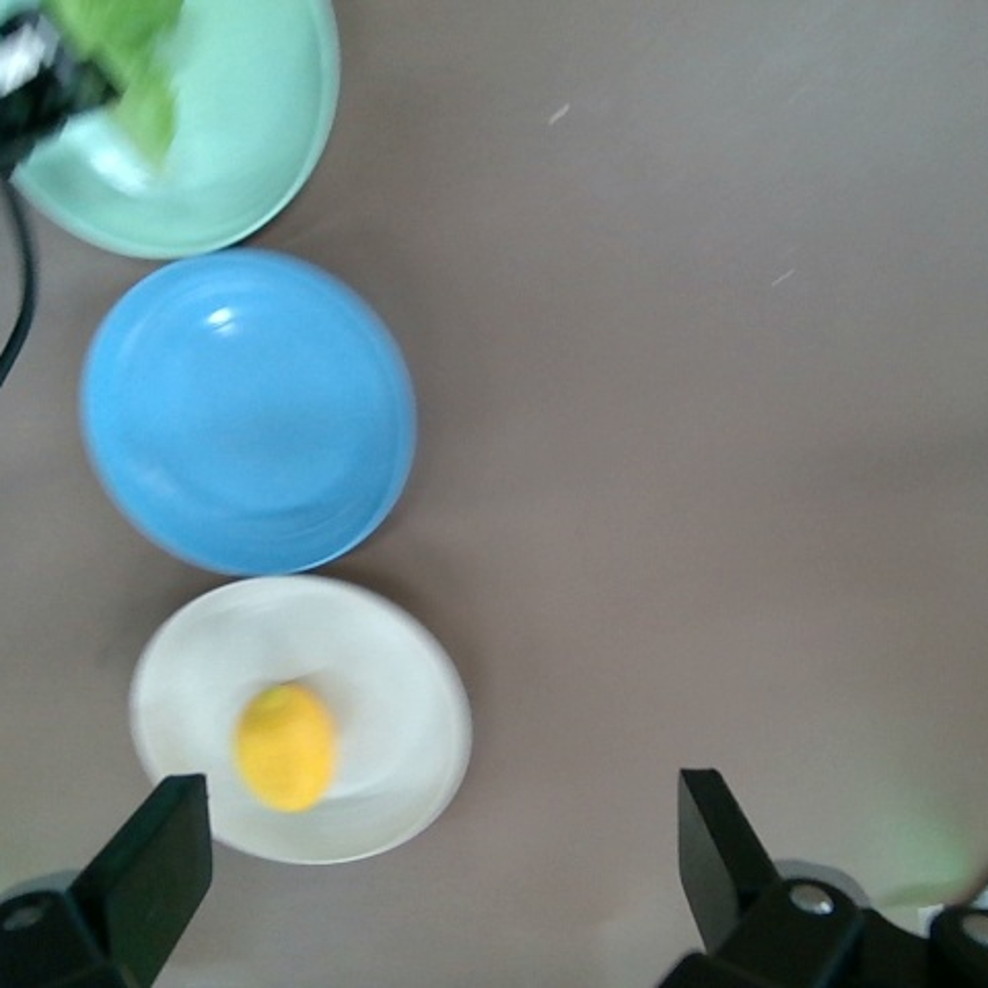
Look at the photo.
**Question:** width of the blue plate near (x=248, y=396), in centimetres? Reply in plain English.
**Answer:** The blue plate near (x=248, y=396) is roughly 20.0 cm across.

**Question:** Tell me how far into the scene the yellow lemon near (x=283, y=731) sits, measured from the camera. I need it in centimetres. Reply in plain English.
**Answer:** In camera coordinates, the yellow lemon near (x=283, y=731) has a depth of 50.6 cm.

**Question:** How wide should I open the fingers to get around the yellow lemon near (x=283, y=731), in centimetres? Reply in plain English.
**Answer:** Side to side, the width of the yellow lemon near (x=283, y=731) is about 6.3 cm.

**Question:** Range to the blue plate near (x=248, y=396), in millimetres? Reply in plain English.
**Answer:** In camera coordinates, the blue plate near (x=248, y=396) has a depth of 486 mm.

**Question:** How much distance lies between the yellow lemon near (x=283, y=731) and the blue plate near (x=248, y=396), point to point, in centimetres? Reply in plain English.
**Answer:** From the yellow lemon near (x=283, y=731) to the blue plate near (x=248, y=396) it is 21.3 cm.

